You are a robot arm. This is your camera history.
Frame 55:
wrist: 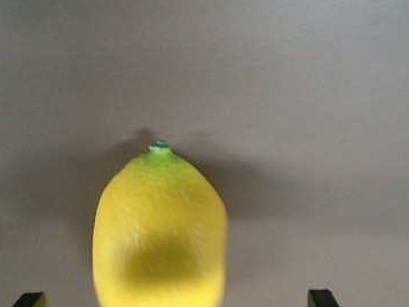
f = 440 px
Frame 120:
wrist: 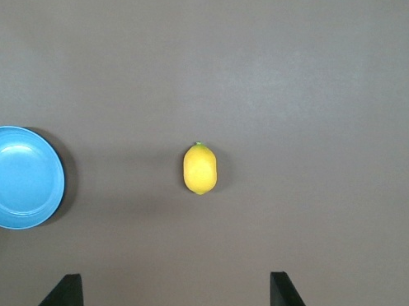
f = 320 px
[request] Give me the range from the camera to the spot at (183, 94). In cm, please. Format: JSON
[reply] {"result_cm": 59.1}
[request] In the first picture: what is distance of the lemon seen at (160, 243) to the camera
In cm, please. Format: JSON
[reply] {"result_cm": 17.6}
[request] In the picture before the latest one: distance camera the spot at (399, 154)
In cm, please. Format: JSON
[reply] {"result_cm": 23.1}
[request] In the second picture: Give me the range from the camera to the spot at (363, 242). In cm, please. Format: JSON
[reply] {"result_cm": 61.4}
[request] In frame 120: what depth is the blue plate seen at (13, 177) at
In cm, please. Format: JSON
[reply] {"result_cm": 60.6}
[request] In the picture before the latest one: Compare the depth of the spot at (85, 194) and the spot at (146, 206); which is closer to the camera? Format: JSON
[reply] {"result": "spot at (146, 206)"}
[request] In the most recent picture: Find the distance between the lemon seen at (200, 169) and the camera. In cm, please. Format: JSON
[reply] {"result_cm": 53.5}
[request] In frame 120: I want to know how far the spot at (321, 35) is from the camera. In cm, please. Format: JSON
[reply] {"result_cm": 57.3}
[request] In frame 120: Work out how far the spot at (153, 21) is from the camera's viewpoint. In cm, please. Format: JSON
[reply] {"result_cm": 57.7}
